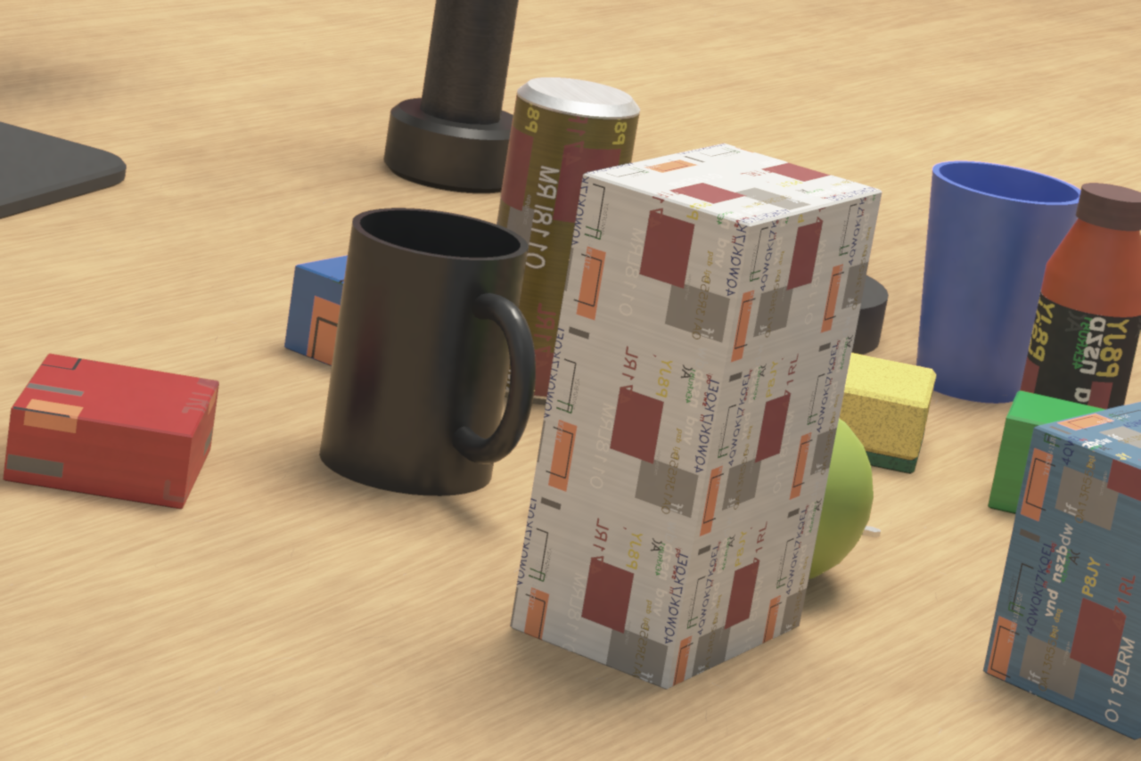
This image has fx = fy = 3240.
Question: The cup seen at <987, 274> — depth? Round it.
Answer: In camera coordinates, the cup seen at <987, 274> has a depth of 1.5 metres.

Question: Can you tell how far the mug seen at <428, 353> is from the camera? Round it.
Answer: The mug seen at <428, 353> has a depth from the camera of 1.2 metres.

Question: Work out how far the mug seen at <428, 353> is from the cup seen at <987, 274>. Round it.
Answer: distance from the mug seen at <428, 353> to the cup seen at <987, 274> is roughly 0.3 metres

